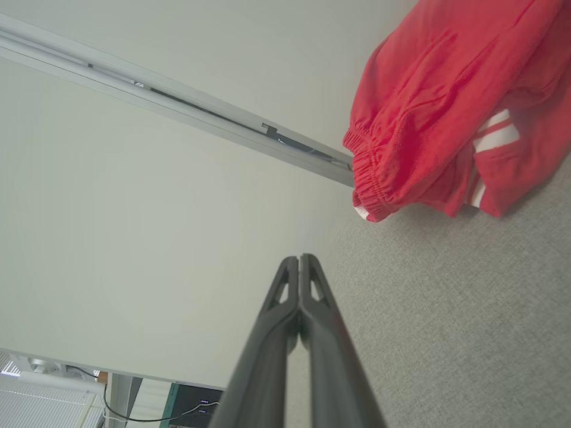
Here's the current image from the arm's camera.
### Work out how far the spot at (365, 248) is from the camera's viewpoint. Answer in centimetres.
approx. 30.3 centimetres

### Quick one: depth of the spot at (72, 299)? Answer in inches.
approx. 33.9 inches

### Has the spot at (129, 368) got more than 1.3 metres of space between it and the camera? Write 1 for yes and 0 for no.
0

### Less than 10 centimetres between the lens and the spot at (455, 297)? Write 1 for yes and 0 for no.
0

